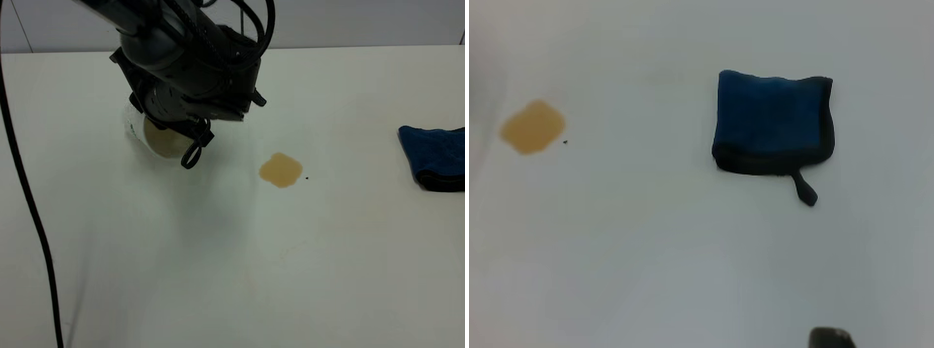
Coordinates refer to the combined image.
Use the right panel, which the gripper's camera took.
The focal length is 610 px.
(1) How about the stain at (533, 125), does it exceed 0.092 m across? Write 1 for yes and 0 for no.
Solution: 0
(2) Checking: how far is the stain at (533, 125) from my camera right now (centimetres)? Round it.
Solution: 61 cm.
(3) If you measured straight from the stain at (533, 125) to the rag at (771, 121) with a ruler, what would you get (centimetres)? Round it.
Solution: 23 cm.
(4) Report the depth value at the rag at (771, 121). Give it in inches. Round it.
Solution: 23 in.
